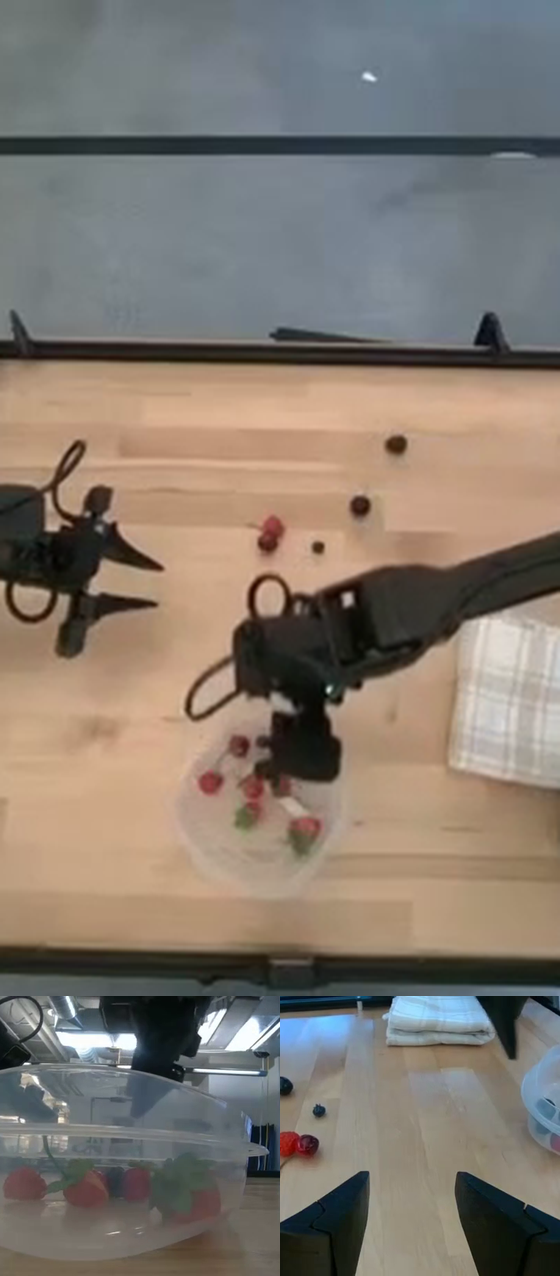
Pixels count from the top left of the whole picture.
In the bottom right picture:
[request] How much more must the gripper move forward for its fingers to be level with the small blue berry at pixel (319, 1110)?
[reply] 0.189 metres.
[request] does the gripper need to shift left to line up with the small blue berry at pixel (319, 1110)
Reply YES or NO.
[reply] YES
